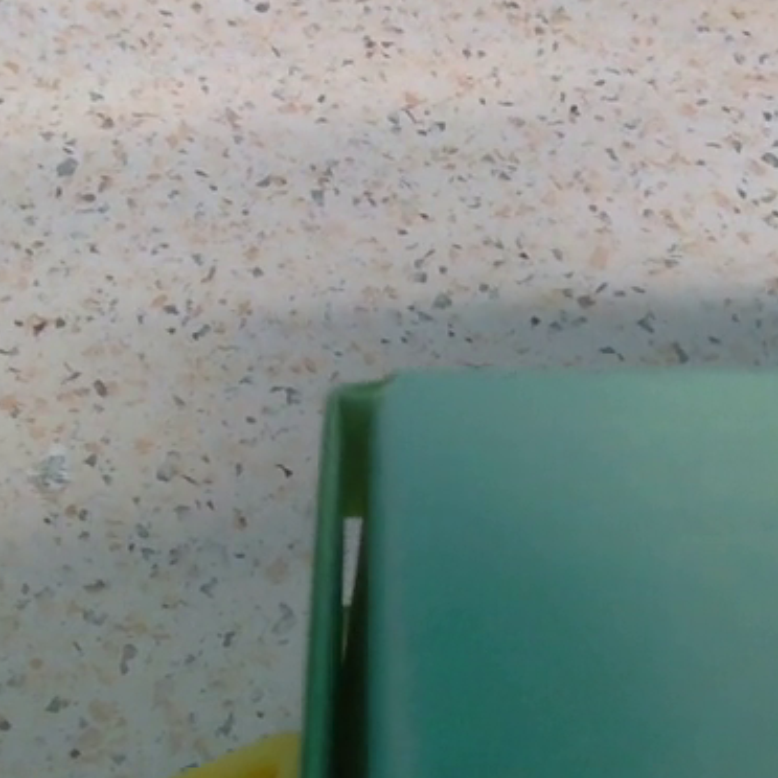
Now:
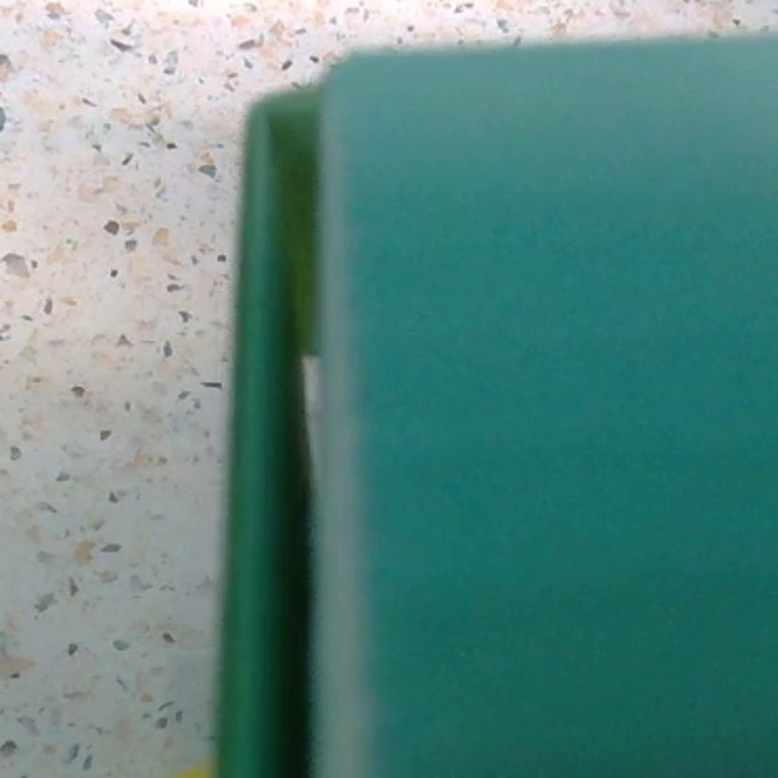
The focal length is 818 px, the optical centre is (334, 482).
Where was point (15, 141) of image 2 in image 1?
out of view
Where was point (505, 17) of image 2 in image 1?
[199, 251]
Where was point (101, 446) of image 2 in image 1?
out of view
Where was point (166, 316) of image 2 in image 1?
out of view
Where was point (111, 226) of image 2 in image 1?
out of view
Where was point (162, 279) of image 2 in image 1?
out of view
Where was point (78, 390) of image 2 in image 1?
out of view
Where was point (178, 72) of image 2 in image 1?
out of view
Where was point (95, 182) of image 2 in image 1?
out of view
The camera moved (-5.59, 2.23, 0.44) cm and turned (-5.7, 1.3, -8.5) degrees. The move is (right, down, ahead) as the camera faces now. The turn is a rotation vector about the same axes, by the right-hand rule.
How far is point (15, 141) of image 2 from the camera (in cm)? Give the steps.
In image 1: out of view, so can't triangulate
Depth by eye ≈ 14.1 cm
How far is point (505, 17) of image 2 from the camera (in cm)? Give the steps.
In image 1: (199, 251)
Lens distortion: small
Corrected for the turn = (199, 251) rotated by (5.7, -1.3, 8.5) degrees = (218, 140)
Parallax in x = 218 − 505 = -287 px
Pixels from centre = 218 − 334 = -116 px
Depth = (focal length × move right − pixels from centre × move ahead) ÷ parallax = (818 × (-5.59) − (-116) × 0.44) ÷ (-287) = (-4572.62 − (-51.04)) ÷ (-287) = -4521.58 ÷ (-287) = 15.8 cm
